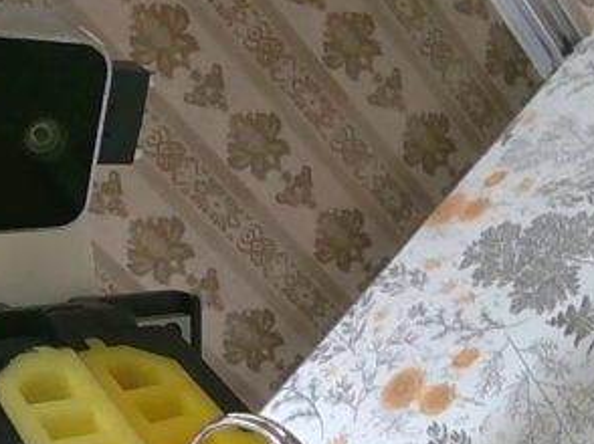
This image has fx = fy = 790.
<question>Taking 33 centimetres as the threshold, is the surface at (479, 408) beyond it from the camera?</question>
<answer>Yes</answer>
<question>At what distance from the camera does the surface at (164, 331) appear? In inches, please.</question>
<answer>About 6.7 inches</answer>
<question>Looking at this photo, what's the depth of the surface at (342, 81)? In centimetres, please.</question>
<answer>About 82.3 centimetres</answer>
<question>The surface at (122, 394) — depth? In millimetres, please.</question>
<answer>About 143 millimetres</answer>
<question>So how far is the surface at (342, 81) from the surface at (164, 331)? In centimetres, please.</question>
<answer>About 67.7 centimetres</answer>
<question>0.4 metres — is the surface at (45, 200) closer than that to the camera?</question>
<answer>Yes</answer>
